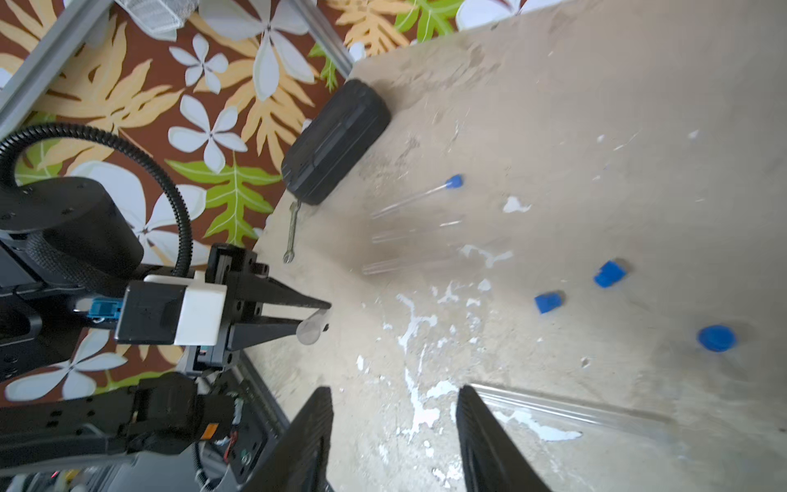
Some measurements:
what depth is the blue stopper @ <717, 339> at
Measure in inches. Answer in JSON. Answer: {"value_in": 7.6}
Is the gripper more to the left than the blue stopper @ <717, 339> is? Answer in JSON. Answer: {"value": true}
